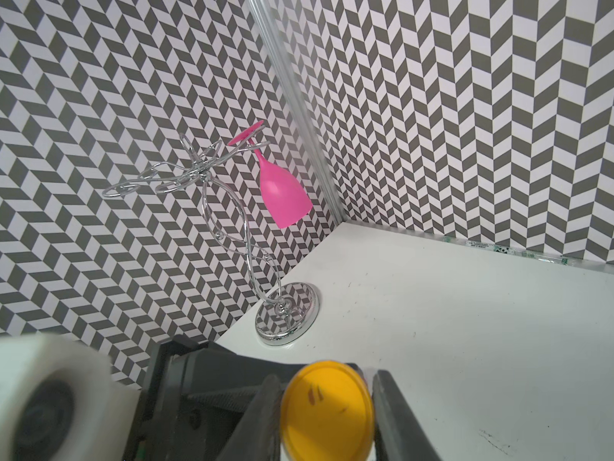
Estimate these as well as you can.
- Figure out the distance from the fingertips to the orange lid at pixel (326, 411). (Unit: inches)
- 0.4 inches
